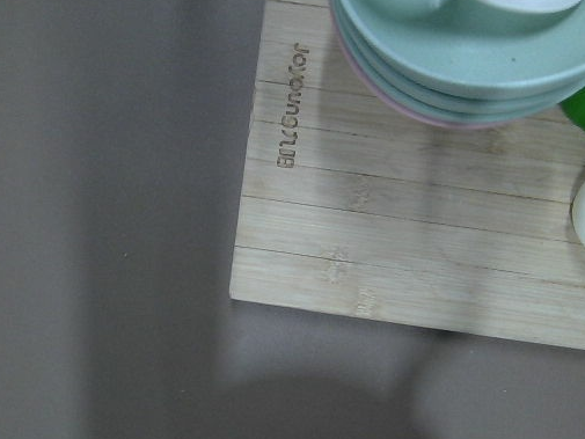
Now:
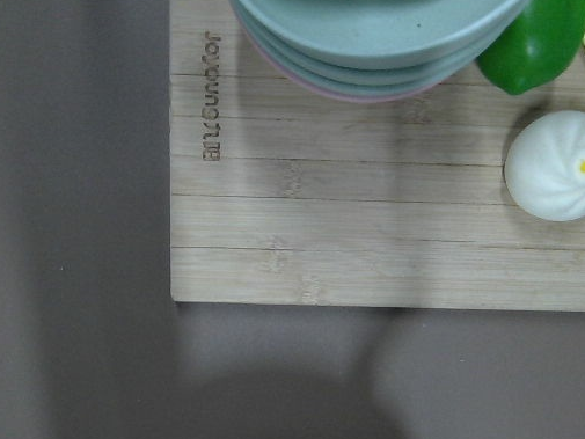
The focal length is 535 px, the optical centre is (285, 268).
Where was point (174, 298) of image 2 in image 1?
[231, 295]
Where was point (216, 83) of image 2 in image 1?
[298, 94]
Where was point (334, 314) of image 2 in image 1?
[384, 330]
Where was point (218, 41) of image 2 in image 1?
[306, 53]
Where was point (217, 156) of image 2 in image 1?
[290, 164]
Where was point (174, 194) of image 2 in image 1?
[244, 195]
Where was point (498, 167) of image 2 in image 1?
[566, 204]
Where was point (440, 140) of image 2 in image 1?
[511, 172]
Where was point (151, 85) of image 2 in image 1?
[234, 88]
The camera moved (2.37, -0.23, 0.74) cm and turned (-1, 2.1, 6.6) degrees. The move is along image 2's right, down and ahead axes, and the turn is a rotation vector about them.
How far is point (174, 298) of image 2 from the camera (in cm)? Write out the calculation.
In image 1: (231, 295)
Lens distortion: small
Corrected for the turn = (231, 295) rotated by (1, -2.1, -6.6) degrees = (214, 293)
Disparity in x = 214 − 174 = 40 px
Pixels from centre = 214 − 285 = -71 px
Depth = (focal length × move right − pixels from centre × move ahead) / disparity = (535 × 2.37 − (-71) × 0.74) / 40 = (1267.95 − (-52.54)) / 40 = 1320.49 / 40 = 33.0 cm
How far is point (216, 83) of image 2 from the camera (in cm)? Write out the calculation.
In image 1: (298, 94)
Lens distortion: small
Corrected for the turn = (298, 94) rotated by (1, -2.1, -6.6) degrees = (258, 84)
Disparity in x = 258 − 216 = 42 px
Pixels from centre = 258 − 285 = -27 px
Depth = (focal length × move right − pixels from centre × move ahead) / disparity = (535 × 2.37 − (-27) × 0.74) / 42 = (1267.95 − (-19.98)) / 42 = 1287.93 / 42 = 30.7 cm
